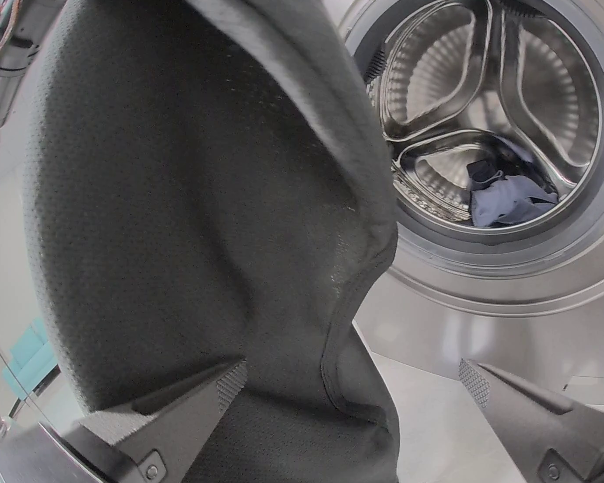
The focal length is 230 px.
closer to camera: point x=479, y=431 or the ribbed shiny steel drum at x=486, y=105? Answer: Point x=479, y=431.
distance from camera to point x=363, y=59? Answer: 21.4cm.
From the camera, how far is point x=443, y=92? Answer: 35.5cm.
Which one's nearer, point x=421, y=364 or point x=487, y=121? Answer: Point x=487, y=121.
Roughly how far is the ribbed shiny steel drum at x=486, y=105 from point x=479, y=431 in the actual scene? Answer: 60.9cm.
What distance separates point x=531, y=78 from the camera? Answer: 21.4cm.
